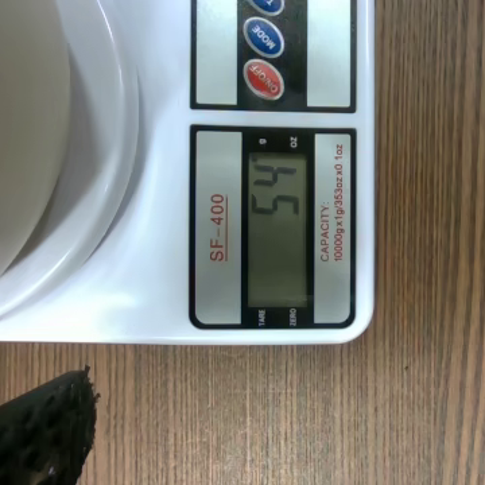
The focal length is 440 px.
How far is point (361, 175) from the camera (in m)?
0.150
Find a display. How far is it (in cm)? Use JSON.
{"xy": [278, 208], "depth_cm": 14.7}
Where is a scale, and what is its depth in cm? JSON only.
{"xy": [201, 244], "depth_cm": 14.6}
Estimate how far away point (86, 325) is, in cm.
14.6
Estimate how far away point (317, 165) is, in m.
0.148
